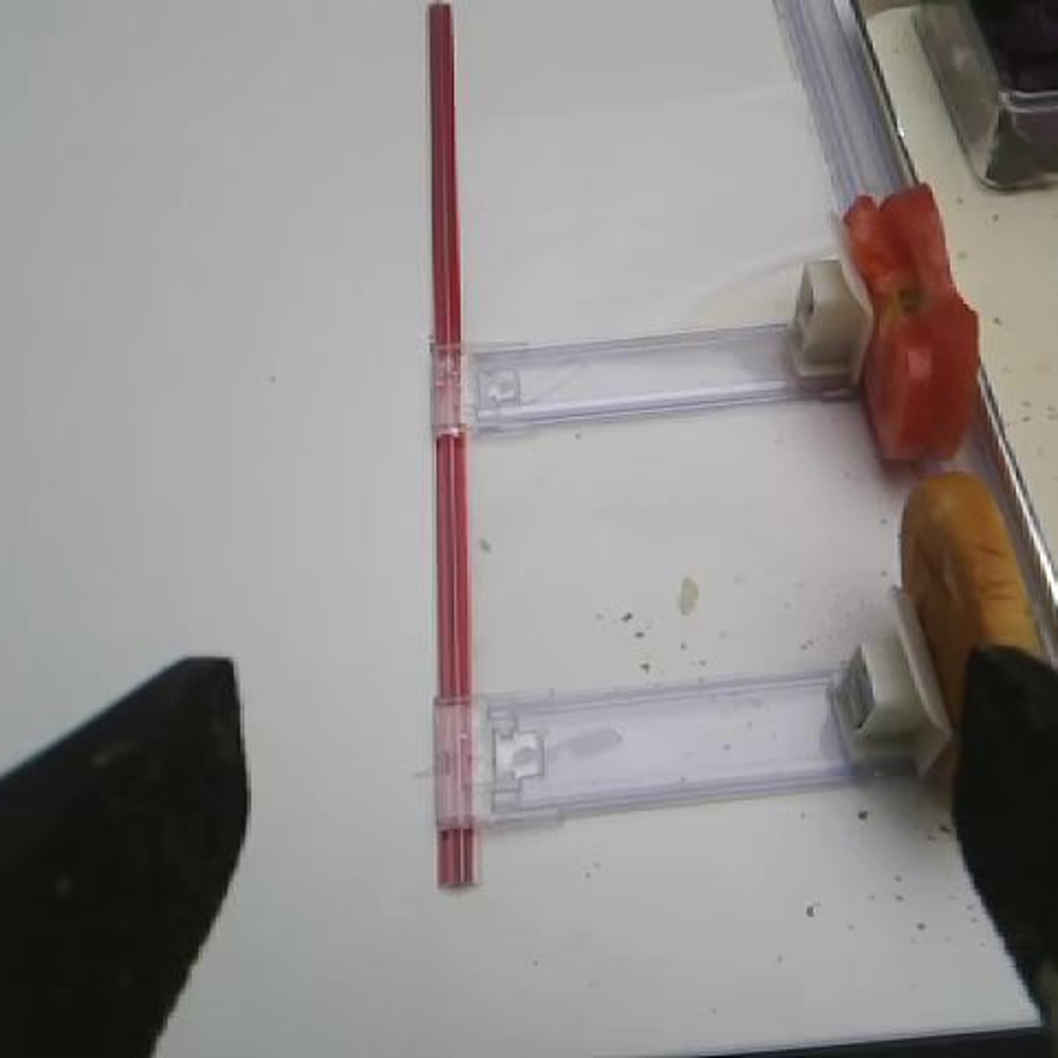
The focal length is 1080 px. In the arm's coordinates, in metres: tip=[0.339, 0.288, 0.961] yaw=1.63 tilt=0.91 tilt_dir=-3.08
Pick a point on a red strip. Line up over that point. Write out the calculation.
Red strip: pixel (452, 505)
Going straight down, the gripper lands at: (601, 960)
Gap right in the image ≈ -0.047 m
Gap up in the image ≈ 0.137 m
Image right, in the arm's axes = (cos(yaw), sin(yaw)) = (cos(1.63), sin(1.63)) = (-0.059, 0.998)
Image up, in the arm's axes = (-sin(yaw), cos(yaw)) = (-0.998, -0.059)
Move = gap right × image right + gap up × image up = -0.047 × (-0.059, 0.998) + 0.137 × (-0.998, -0.059) = (-0.134, -0.055) m
Target = tip + move = (0.339, 0.288) + (-0.134, -0.055) = (0.205, 0.233) m
Length of the move = √((-0.134)² + (-0.055)²) = 0.145 m
Lined up to begin with (within 0.02 m)? 0.145 ≥ 0.02, so no
